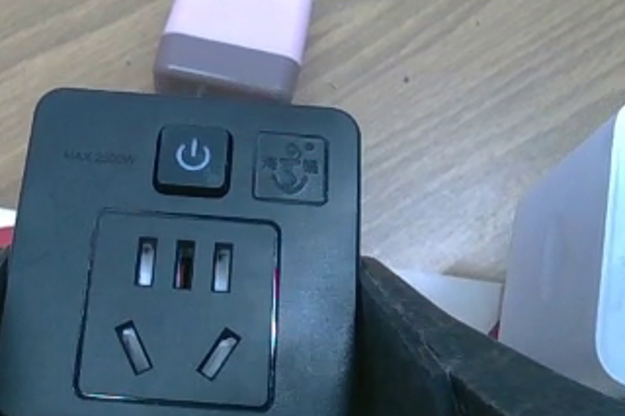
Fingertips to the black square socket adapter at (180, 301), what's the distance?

roughly 0.026 metres

